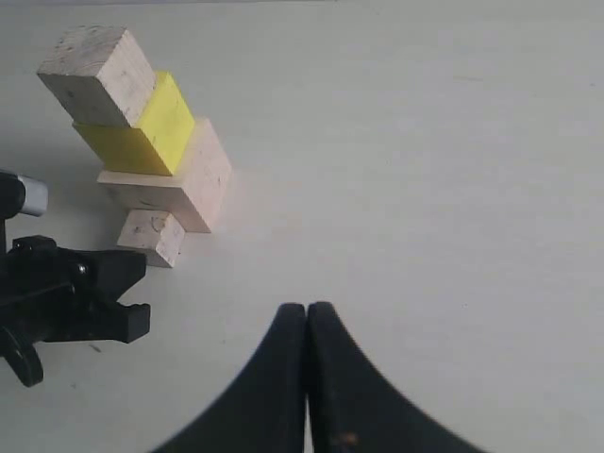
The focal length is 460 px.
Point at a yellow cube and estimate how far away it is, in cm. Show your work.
Location: (147, 148)
Edges: (103, 161), (188, 109)
Apparent size = √((188 - 103)² + (161 - 109)²) = 100 px
Real size ≈ 8.2 cm
Distance from the camera = focal length × real size / apparent size = 460 × 8.2 / 100 = 37.7 cm
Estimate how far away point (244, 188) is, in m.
0.47
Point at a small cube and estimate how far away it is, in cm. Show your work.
Location: (154, 233)
Edges: (124, 226), (179, 246)
Apparent size = √((179 - 124)² + (246 - 226)²) = 59 px
Real size ≈ 5.2 cm
Distance from the camera = focal length × real size / apparent size = 460 × 5.2 / 59 = 40.5 cm
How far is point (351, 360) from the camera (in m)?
0.09
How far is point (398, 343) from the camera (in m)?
0.36
